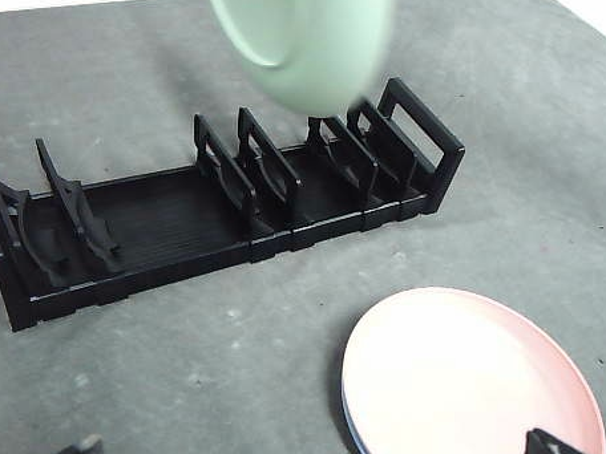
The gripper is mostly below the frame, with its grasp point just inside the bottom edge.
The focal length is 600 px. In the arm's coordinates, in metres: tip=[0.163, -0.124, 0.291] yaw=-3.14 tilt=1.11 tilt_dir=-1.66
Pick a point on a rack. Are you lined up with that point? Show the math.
Rack: pixel (201, 207)
Going straight down, the gripper lands: below the image
Gap right in the image ≈ -0.063 m
Gap up in the image ≈ 0.369 m
Image right, in the arm's axes = (cos(yaw), sin(yaw)) = (cos(-3.14), sin(-3.14)) = (-1.000, -0.002)
Image up, in the arm's axes = (-sin(yaw), cos(yaw)) = (0.002, -1.000)
Move = gap right × image right + gap up × image up = -0.063 × (-1.000, -0.002) + 0.369 × (0.002, -1.000) = (0.064, -0.369) m
New position = tip + move = (0.163, -0.124) + (0.064, -0.369) = (0.227, -0.493) m
Length of the move = √(0.064² + (-0.369)²) = 0.375 m
Lined up (within 0.02 m)? 0.375 ≥ 0.02, so no
